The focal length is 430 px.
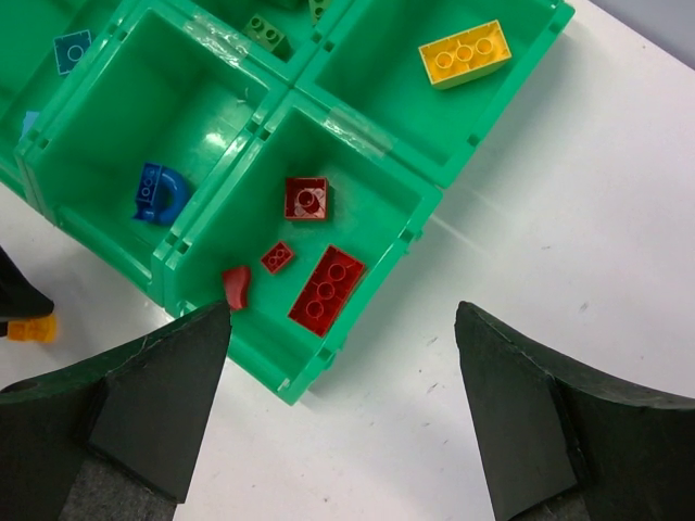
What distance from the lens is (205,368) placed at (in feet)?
0.415

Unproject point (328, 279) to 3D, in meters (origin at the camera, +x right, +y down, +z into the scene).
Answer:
(-0.021, 0.016, 0.326)

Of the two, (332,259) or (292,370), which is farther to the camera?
(332,259)

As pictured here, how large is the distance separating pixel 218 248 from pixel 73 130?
4.97 inches

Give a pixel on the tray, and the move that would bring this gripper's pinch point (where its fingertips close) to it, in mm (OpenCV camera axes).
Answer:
(174, 97), offset (-145, -152, 200)

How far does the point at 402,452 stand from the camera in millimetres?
335

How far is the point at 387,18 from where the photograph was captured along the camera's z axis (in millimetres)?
310

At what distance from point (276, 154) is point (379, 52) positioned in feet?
0.408

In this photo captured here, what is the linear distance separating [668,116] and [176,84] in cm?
39.6

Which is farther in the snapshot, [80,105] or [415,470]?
[415,470]

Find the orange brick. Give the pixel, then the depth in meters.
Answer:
(30, 329), 0.345 meters

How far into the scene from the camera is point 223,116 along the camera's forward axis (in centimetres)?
35.5

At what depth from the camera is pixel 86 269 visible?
358 millimetres

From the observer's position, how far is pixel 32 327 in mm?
345

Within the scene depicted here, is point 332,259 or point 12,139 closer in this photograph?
point 332,259

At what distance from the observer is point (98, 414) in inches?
2.97

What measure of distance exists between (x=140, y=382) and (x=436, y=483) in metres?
0.305

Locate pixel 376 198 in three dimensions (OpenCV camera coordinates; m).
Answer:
(0.016, -0.048, 0.342)

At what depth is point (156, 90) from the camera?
1.080ft
